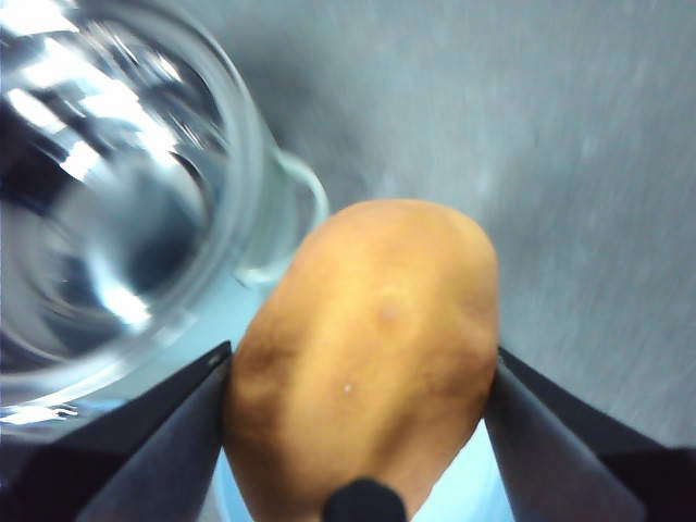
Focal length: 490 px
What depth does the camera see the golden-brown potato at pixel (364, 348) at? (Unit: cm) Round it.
9 centimeters
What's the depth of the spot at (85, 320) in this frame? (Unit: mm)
292 millimeters
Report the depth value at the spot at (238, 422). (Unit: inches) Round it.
4 inches
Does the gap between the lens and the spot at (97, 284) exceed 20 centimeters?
Yes
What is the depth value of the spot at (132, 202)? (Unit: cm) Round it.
34 centimeters
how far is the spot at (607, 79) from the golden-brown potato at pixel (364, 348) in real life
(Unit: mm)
388 millimeters
